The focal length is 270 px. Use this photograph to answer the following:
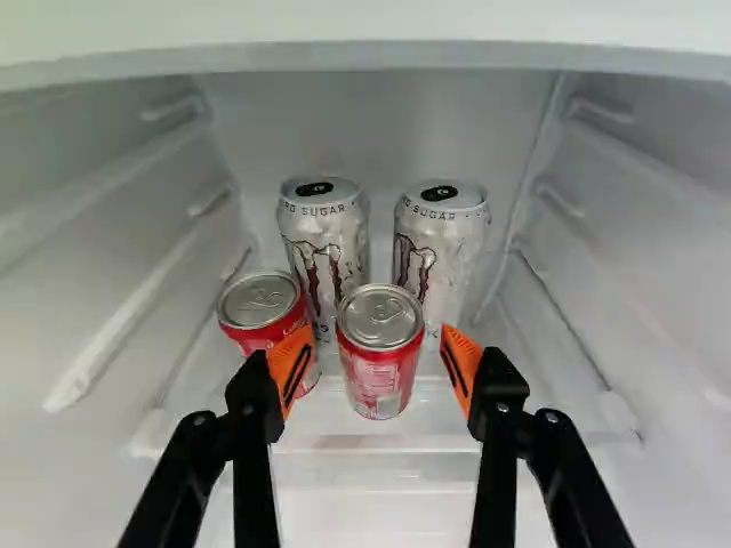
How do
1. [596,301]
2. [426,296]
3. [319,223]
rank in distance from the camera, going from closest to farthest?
1. [319,223]
2. [426,296]
3. [596,301]

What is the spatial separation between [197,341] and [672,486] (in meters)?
0.405

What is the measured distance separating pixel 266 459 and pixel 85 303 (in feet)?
0.549

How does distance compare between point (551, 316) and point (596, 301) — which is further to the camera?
point (551, 316)

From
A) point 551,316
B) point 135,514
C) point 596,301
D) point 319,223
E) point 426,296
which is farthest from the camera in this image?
point 551,316

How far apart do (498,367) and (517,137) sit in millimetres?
290

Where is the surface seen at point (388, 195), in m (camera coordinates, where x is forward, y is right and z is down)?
(0.349, 0.017, -0.114)

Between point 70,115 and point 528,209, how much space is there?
0.430 metres

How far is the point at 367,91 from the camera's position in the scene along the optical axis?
27.6 centimetres

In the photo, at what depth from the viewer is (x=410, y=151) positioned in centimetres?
31.4

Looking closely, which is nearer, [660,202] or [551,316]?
[660,202]

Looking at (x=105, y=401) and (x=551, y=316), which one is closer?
(x=105, y=401)

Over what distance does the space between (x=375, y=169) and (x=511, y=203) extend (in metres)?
0.185

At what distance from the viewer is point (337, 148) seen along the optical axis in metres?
0.311

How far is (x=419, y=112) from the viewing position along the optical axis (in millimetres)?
288

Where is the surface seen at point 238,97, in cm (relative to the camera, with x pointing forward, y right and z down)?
(27.8, -14.1, -19.3)

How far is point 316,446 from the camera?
0.665 feet

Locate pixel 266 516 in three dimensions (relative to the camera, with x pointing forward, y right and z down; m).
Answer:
(0.082, -0.033, 0.071)

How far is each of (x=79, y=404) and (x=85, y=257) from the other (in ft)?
0.300

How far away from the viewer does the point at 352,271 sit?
0.629 ft

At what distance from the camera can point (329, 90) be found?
27.4 centimetres

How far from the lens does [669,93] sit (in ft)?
0.607

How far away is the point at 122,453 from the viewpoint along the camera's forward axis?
19.1cm
